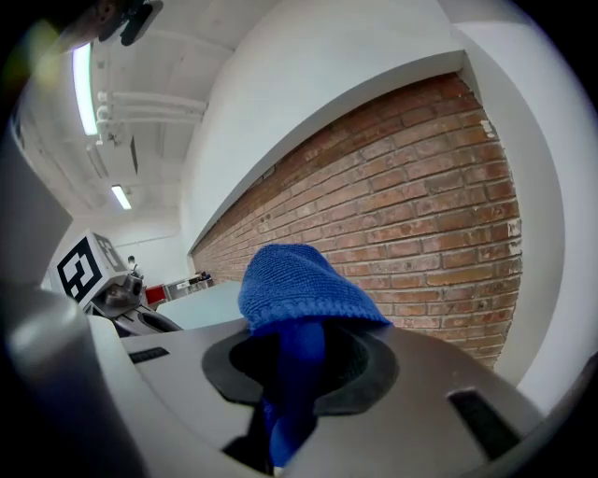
Query: Depth of the spot at pixel <271, 193> from the viewer? Use cm. Just the number.
Result: 80.7
Query: Depth of the spot at pixel <387, 225> from the viewer? Use cm. Just the number.
Result: 45.1
Query: Depth of the spot at pixel <208, 156> from the viewer? Use cm. Just the number.
Result: 107.4
Query: Depth of the spot at pixel <350, 231> from the viewer? Use cm. Just the number.
Result: 54.3
Query: Depth of the spot at pixel <402, 229> from the viewer? Use cm. Just the number.
Result: 42.0
Query: Depth of the spot at pixel <416, 299> from the viewer? Use cm. Just the number.
Result: 41.1
Query: Estimate, in the real 3D scene, the distance from the spot at pixel <402, 229> to the spot at pixel <270, 213>. Use cm. Just the number.
Result: 69.1
Query: Measure how far the spot at pixel <271, 193> and the spot at pixel <208, 156> are from each other. Use cm. Just the number.
Result: 90.2
